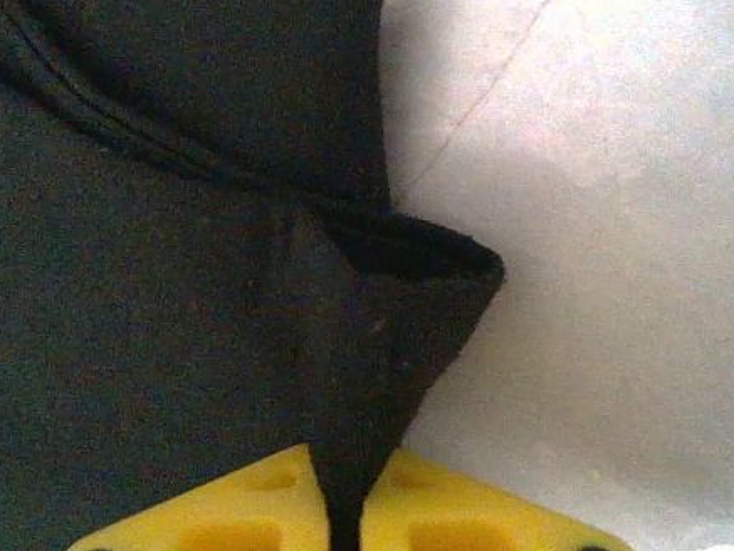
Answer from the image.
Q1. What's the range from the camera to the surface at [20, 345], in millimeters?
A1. About 144 millimeters

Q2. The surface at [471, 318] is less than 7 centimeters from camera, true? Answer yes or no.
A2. No

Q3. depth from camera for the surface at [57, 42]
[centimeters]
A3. About 11.2 centimeters

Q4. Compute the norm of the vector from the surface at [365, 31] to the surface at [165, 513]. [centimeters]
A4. About 6.5 centimeters

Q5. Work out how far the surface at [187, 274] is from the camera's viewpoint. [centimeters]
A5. About 11.4 centimeters

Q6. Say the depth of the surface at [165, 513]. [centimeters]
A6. About 7.1 centimeters

